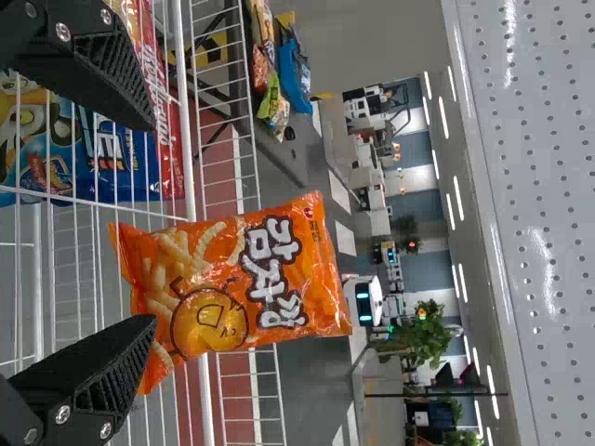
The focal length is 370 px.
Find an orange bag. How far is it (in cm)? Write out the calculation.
Pixel: (237, 287)
Opposite edges: (131, 308), (337, 272)
Size in the image = √((337 − 131)² + (308 − 272)²) = 209 px
True size ≈ 21.6 cm
Depth = focal length × true size ÷ size in the image = 370 × 21.6 ÷ 209 = 38.2 cm
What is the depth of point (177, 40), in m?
0.512
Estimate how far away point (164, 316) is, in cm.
33.7
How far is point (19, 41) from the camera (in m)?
0.092
